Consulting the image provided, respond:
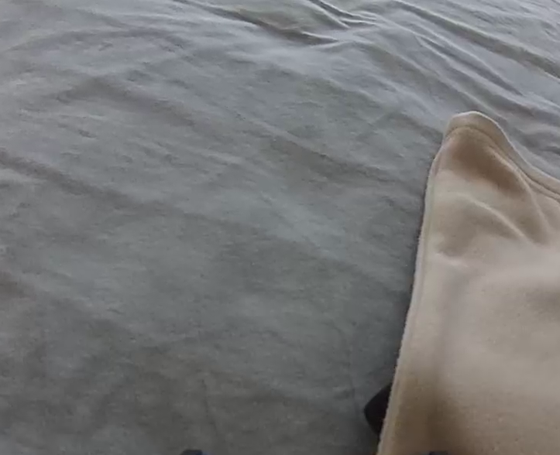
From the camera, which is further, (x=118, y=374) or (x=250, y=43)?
(x=250, y=43)

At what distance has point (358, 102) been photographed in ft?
0.987

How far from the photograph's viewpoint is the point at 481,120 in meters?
0.276

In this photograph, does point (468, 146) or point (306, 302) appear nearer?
point (306, 302)

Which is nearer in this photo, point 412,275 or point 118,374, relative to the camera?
point 118,374

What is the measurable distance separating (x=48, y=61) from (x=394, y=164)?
0.178 meters

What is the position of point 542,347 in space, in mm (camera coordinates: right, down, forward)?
(92, 40, 185)

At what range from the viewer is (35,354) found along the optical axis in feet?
0.532

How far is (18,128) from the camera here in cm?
22.8

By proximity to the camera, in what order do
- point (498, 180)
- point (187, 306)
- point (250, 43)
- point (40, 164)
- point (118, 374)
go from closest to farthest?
1. point (118, 374)
2. point (187, 306)
3. point (40, 164)
4. point (498, 180)
5. point (250, 43)

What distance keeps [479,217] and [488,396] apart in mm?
99

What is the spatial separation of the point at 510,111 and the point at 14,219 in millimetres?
306

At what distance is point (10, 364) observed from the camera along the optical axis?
15.8cm

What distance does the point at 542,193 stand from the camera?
0.274 metres

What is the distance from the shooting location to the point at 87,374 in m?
0.163

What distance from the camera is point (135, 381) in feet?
0.541

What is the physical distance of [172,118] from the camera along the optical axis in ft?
0.841

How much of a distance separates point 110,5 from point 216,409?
0.257 m

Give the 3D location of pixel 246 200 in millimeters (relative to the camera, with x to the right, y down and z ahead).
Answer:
(-13, -11, 231)

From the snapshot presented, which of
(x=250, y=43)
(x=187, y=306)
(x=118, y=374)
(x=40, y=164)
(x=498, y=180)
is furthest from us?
(x=250, y=43)

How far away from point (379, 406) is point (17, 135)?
17.9cm

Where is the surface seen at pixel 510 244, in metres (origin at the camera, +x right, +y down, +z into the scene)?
(0.097, 0.005, 0.232)
